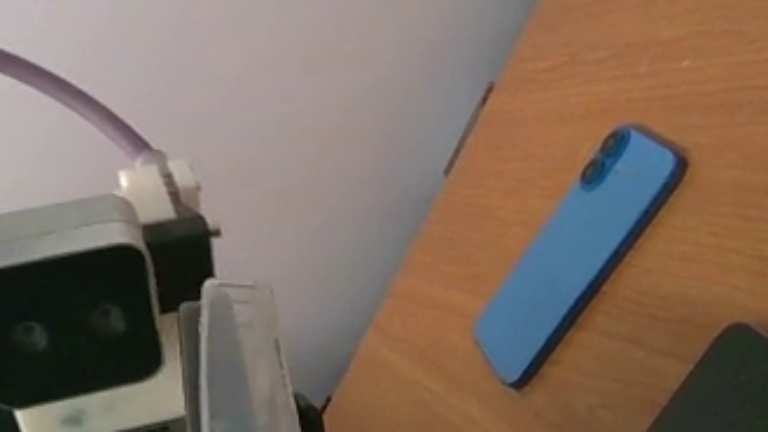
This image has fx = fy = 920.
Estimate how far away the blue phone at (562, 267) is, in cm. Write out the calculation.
Physical size ≈ 14.7 cm
Opposite edges: (491, 364), (657, 139)
Size in pixels = √((657 - 491)² + (364 - 139)²) = 280 px
Distance = focal length · physical size / size in pixels = 920 · 14.7 / 280 = 48.3 cm
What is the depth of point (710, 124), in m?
0.441
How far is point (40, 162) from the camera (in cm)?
70.2
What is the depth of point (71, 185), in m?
0.707
